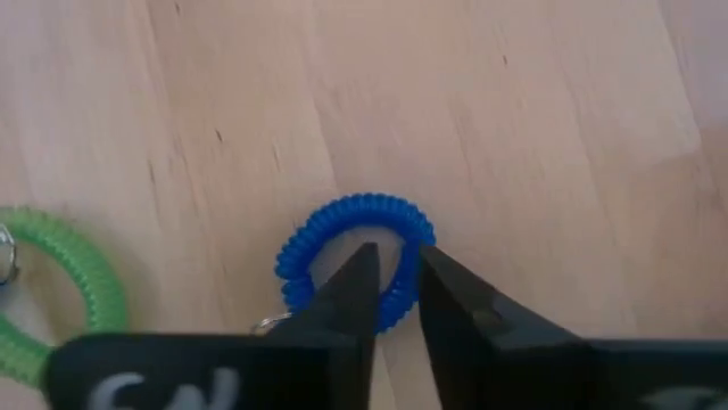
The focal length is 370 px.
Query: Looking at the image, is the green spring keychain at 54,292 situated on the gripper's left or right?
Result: Left
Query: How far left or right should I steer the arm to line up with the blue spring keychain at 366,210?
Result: 0.9 cm to the left
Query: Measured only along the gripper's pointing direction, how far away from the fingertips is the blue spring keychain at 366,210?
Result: Approx. 1.1 cm
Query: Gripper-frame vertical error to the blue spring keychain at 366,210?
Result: 1.4 cm up
